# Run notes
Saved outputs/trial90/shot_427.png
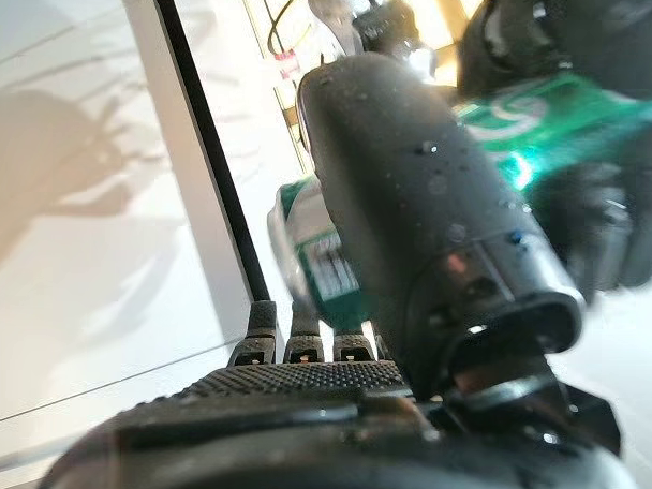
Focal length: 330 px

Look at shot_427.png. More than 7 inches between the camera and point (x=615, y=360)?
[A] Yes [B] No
A
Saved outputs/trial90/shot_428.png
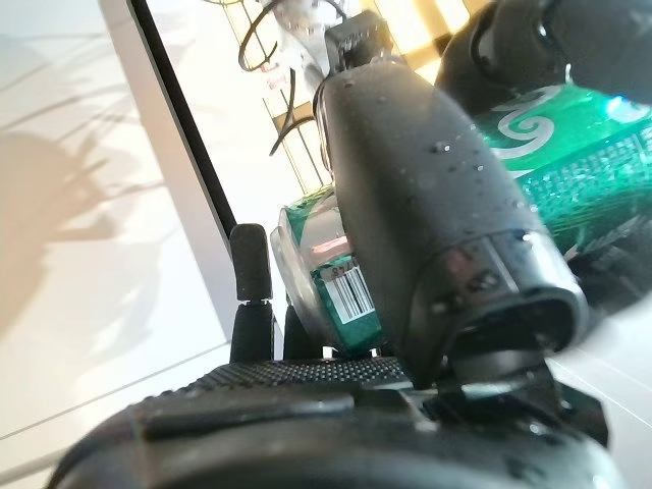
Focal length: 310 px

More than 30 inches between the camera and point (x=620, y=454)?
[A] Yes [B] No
B
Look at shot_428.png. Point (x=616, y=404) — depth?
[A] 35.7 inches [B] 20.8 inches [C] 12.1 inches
C
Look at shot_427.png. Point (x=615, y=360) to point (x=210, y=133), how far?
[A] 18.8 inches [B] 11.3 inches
A
